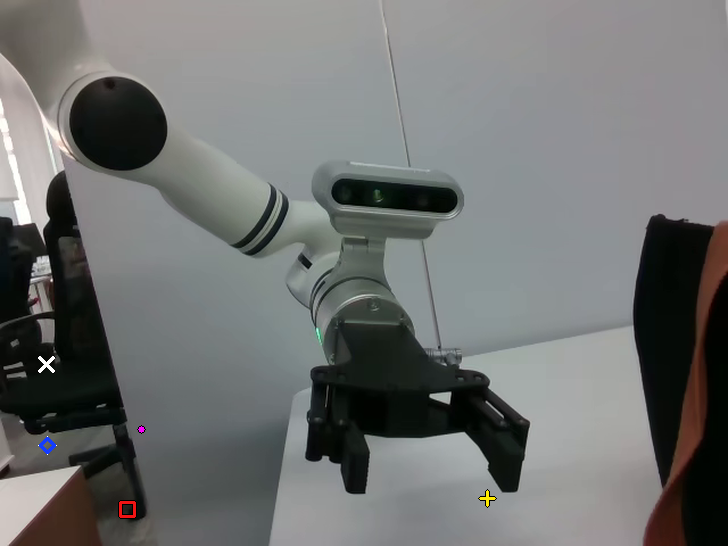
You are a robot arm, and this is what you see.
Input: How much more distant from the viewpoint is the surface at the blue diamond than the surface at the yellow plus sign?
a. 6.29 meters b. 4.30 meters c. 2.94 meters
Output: c. 2.94 meters
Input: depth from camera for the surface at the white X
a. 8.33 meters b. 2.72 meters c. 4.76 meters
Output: b. 2.72 meters
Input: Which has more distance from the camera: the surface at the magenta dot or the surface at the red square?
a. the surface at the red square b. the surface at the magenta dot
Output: a. the surface at the red square
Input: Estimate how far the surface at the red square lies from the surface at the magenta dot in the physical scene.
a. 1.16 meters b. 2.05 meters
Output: b. 2.05 meters
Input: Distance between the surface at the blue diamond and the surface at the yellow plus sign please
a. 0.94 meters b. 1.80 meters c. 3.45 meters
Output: c. 3.45 meters
